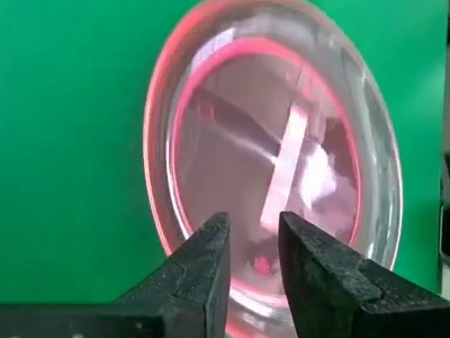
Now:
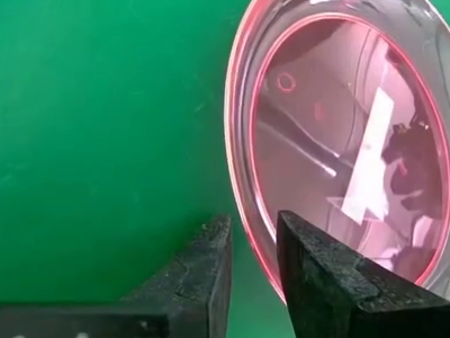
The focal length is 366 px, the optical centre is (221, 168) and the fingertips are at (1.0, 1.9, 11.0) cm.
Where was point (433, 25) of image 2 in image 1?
[338, 52]
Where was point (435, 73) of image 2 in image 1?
[345, 93]
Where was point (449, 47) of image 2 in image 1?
[355, 70]
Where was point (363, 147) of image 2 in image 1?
[282, 153]
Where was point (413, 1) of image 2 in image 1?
[324, 30]
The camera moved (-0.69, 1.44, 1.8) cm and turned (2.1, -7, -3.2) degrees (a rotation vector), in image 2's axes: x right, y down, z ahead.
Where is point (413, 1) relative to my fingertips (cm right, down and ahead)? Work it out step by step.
Same point in image 1: (324, 30)
Lens distortion: small
Corrected for the turn = (324, 30) rotated by (-2.1, 7, 3.2) degrees = (380, 47)
Disparity in y = 47 - 1 = 46 px
Pixels from centre = 47 - 168 = -121 px
Depth = (focal length * move down - pixels from centre * move ahead) / disparity = (366 * 1.44 - (-121) * 1.8) / 46 = (527.04 - (-217.8)) / 46 = 744.84 / 46 = 16.2 cm
Right of the camera = (x - centre x) * depth / focal length = (413 - 221) * 16.2 / 366 = 8.5 cm
Down from the camera = (y - centre y) * depth / focal length = (1 - 168) * 16.2 / 366 = -7.4 cm
From the fingertips = (right, down, depth) - fingertips = (8.5, -7.4, 16.2) - (1.0, 1.9, 11.0) = (7.5, -9.3, 5.2) cm
Is that point where the fingertips would close? no
